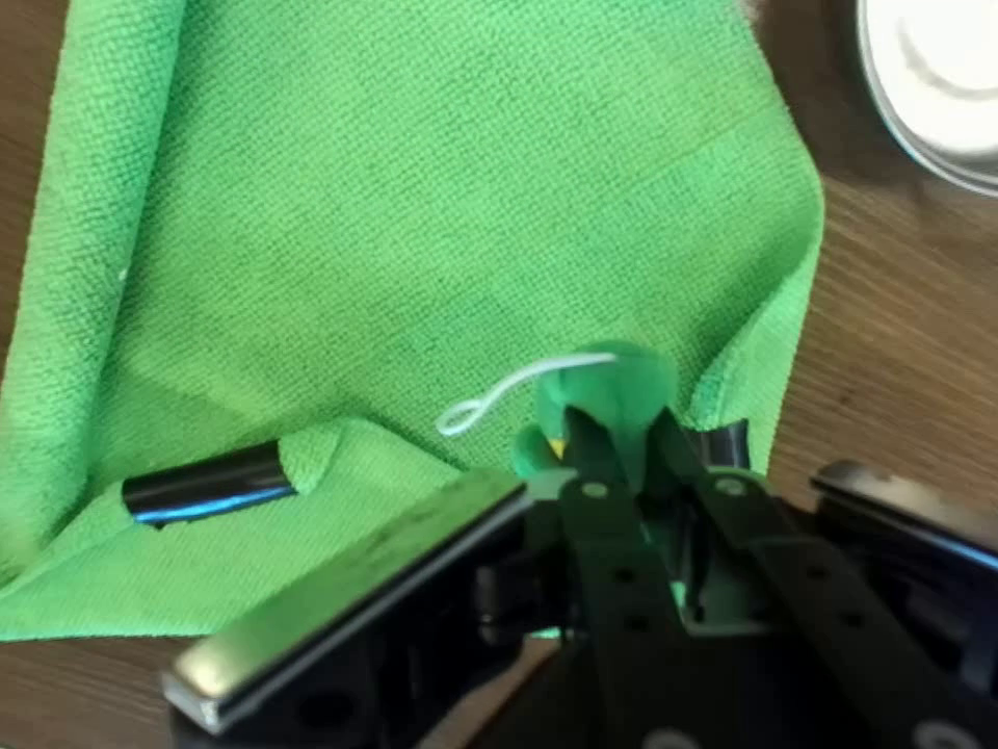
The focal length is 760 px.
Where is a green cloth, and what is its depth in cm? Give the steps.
Location: (386, 196)
Endpoints: (17, 320), (800, 320)
Apparent size = 800 − 17 = 783 px
Physical size ≈ 21.5 cm
Depth = focal length × physical size ÷ apparent size = 760 × 21.5 ÷ 783 = 20.9 cm
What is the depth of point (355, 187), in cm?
20.9
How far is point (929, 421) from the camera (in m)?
0.24
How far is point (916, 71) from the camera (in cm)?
19.8
